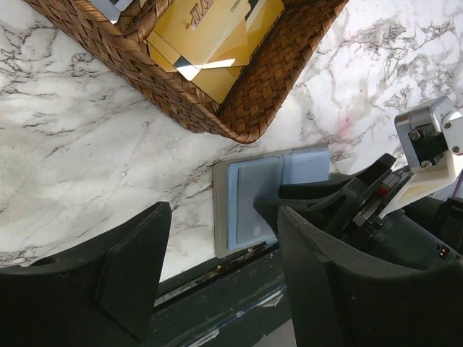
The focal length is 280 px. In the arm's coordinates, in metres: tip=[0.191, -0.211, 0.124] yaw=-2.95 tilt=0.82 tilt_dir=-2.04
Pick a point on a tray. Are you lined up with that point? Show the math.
Tray: pixel (253, 95)
Going straight down, the gripper lands at: (153, 170)
Error right in the image ≈ 0.071 m
Error up in the image ≈ 0.062 m
Image right, in the arm's axes = (cos(yaw), sin(yaw)) = (cos(-2.95), sin(-2.95)) = (-0.982, -0.190)
Image up, in the arm's axes = (-sin(yaw), cos(yaw)) = (0.190, -0.982)
Move = error right × image right + error up × image up = 0.071 × (-0.982, -0.190) + 0.062 × (0.190, -0.982) = (-0.058, -0.074) m
Goal = tip + move = (0.191, -0.211) + (-0.058, -0.074) = (0.133, -0.285) m
Length of the move = √((-0.058)² + (-0.074)²) = 0.094 m
Lined up (within 0.02 m)? 0.094 ≥ 0.02, so no
